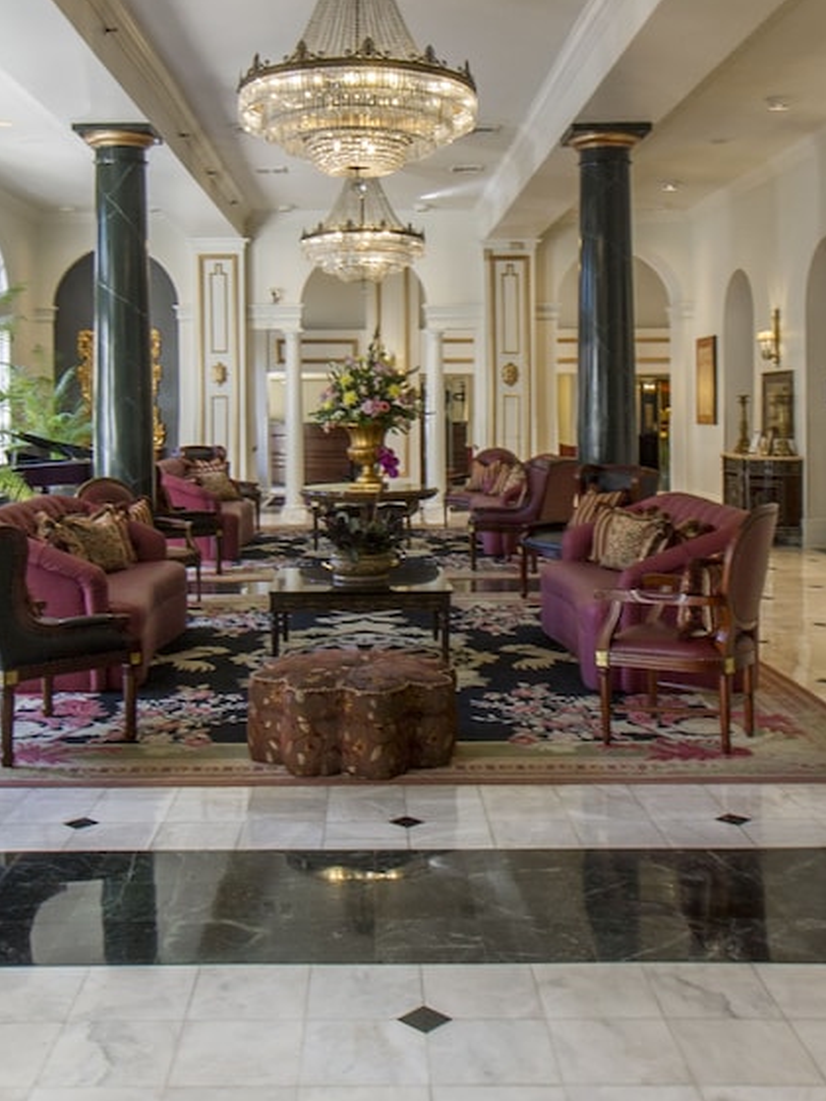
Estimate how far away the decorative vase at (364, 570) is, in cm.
707.4
